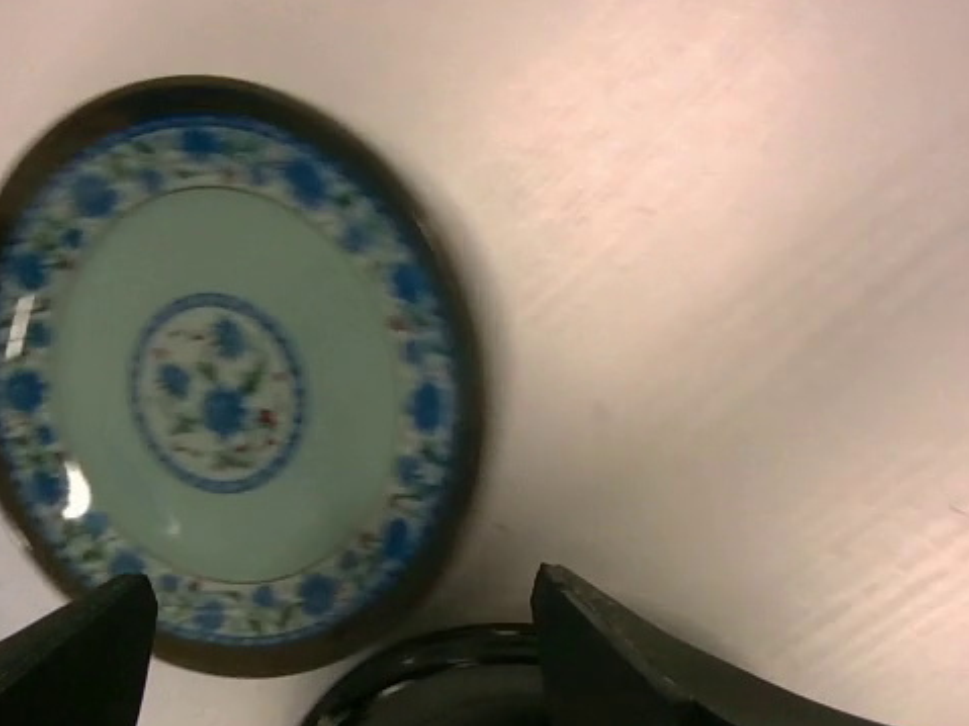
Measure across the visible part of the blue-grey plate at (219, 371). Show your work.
Physical size: about 15.2 cm
Opposite edges: (112, 93), (330, 659)
Size in the image = sqrt((330 - 112)^2 + (659 - 93)^2) = 607 px
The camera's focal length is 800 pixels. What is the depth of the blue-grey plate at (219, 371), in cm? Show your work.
Distance from the camera = focal length * physical size / size in the image = 800 * 15.2 / 607 = 20.0 cm
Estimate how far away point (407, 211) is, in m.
0.18
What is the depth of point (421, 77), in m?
0.18
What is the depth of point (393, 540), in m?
0.20
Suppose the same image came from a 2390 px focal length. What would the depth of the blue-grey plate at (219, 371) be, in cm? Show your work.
Distance from the camera = focal length * physical size / size in the image = 2390 * 15.2 / 607 = 59.8 cm
